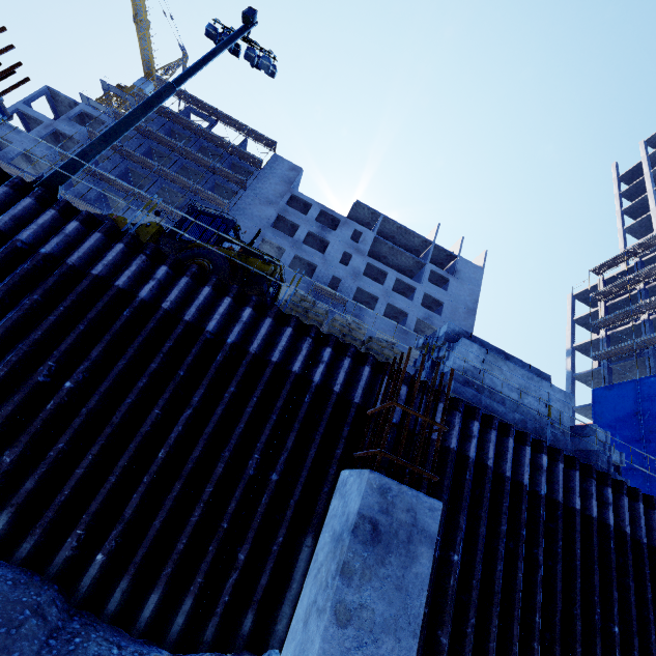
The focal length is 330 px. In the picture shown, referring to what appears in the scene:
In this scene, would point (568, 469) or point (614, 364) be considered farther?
point (614, 364)

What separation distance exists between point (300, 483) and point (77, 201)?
36630 mm

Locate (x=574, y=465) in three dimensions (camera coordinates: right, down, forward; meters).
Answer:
(6.22, 3.47, 8.39)

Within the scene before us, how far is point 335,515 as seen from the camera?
2558 millimetres

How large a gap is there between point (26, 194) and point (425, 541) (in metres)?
9.55

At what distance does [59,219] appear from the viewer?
698 centimetres

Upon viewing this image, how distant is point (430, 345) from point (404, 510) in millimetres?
9731

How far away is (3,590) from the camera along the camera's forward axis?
4279 mm

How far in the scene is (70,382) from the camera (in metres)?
5.82

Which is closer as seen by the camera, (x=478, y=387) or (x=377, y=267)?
(x=478, y=387)

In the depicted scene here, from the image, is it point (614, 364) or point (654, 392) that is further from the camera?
point (614, 364)

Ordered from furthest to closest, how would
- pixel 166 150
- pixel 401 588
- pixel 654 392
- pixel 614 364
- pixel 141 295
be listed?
1. pixel 166 150
2. pixel 614 364
3. pixel 654 392
4. pixel 141 295
5. pixel 401 588

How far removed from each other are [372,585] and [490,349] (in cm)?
1006

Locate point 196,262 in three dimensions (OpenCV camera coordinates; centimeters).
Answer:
(-395, -197, 995)

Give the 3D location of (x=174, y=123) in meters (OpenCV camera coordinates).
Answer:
(-18.36, -24.46, 39.60)

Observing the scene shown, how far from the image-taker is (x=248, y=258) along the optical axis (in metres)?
11.3

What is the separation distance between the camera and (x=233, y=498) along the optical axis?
5.88m

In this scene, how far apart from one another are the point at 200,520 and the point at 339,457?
271 centimetres

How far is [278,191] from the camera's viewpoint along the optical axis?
40357mm

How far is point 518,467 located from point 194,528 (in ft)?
23.7

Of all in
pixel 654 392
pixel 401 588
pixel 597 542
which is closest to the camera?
pixel 401 588

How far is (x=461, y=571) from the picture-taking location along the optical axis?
6696 millimetres

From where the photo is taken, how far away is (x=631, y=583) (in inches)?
297
